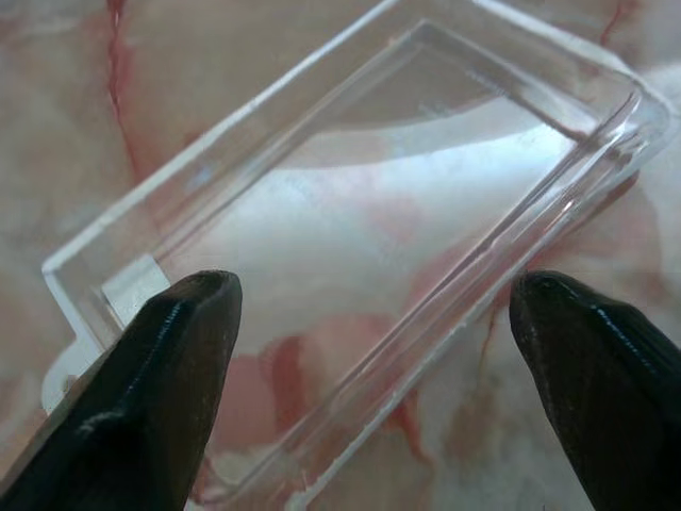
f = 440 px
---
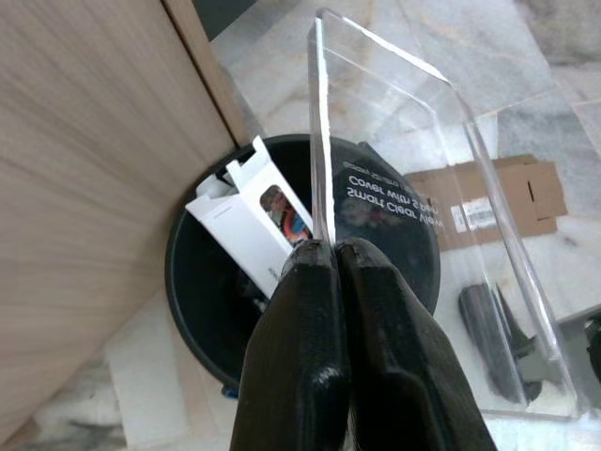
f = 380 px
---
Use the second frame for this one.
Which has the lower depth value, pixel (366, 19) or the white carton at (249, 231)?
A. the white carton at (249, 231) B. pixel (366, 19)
A. the white carton at (249, 231)
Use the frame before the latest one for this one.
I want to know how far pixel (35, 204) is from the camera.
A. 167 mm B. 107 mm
A. 167 mm
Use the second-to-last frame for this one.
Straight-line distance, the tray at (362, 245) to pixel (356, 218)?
10 mm
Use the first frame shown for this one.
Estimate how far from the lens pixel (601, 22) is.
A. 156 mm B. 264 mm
A. 156 mm
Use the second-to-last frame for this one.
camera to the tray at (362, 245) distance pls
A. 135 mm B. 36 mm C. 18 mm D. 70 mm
A. 135 mm
